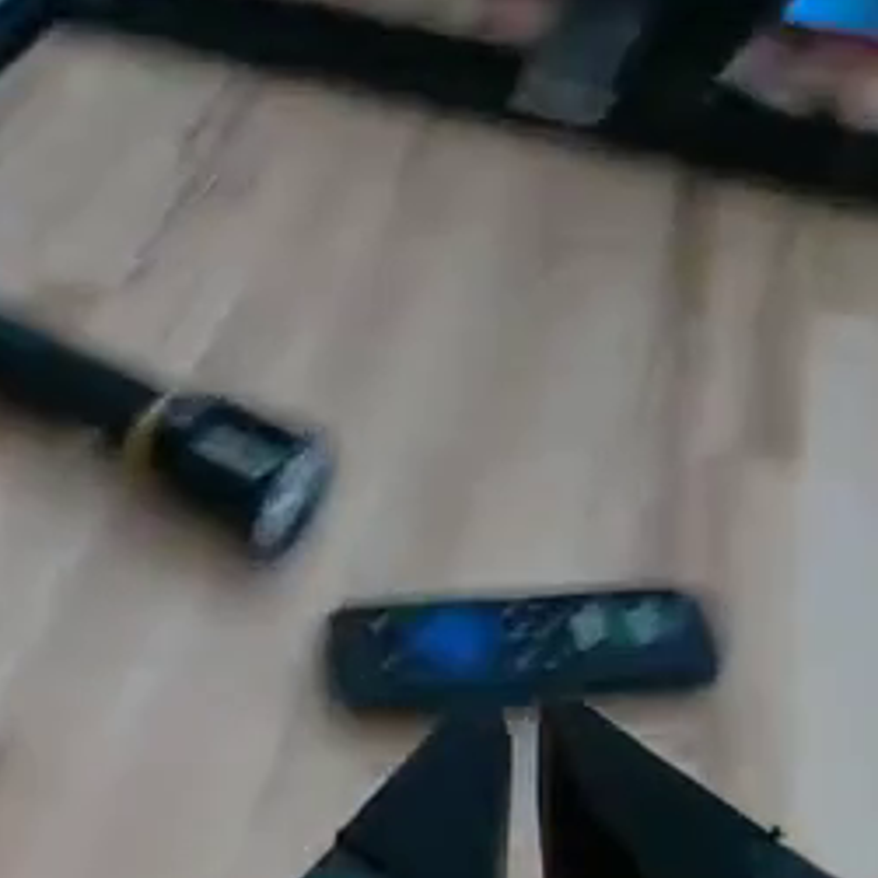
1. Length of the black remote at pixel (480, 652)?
135 millimeters
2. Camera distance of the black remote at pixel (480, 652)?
385 millimeters
